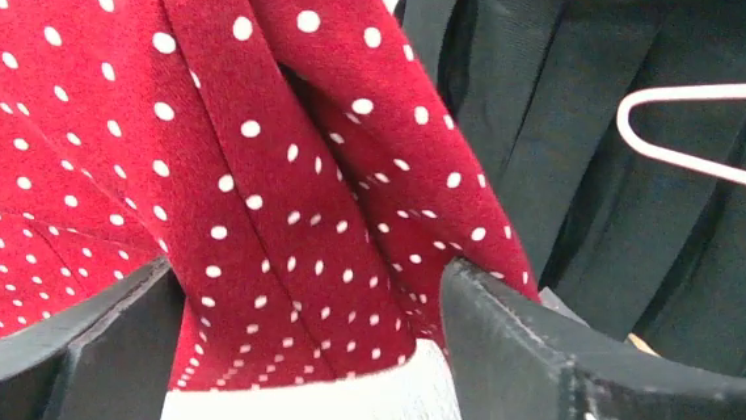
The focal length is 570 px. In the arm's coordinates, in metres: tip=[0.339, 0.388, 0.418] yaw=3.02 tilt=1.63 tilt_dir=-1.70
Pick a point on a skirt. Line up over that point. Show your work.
Skirt: pixel (270, 166)
Spot straight below the gripper: (309, 266)
Error right in the picture ≈ 0.001 m
Error up in the picture ≈ -0.011 m, ignoring height (the point only appears above the landing spot because of the viewpoint)
Picture right, in the arm's axes = (cos(yaw), sin(yaw)) = (cos(3.02), sin(3.02)) = (-0.993, 0.121)
Picture up, in the arm's axes = (-sin(yaw), cos(yaw)) = (-0.121, -0.993)
Move = error right × picture right + error up × picture up = 0.001 × (-0.993, 0.121) + (-0.011) × (-0.121, -0.993) = (0.000, 0.011) m
Goal = tip + move = (0.339, 0.388) + (0.000, 0.011) = (0.339, 0.399) m
Length of the move = √(0.000² + 0.011²) = 0.011 m
Lined up before moving (within 0.02 m)? 0.011 < 0.02, so yes
